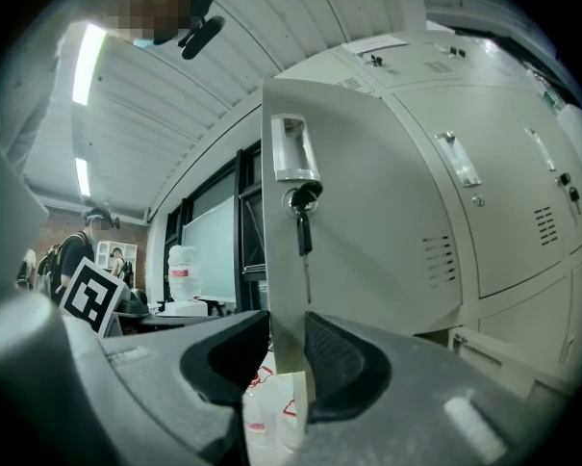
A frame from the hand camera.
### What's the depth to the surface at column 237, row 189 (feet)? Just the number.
5.0

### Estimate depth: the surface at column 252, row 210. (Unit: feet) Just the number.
5.0

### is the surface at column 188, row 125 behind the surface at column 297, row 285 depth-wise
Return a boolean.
true

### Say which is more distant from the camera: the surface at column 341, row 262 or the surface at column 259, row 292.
surface at column 259, row 292

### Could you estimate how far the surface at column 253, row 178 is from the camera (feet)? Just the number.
5.7

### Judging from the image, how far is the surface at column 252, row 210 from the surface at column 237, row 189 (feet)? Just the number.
1.0

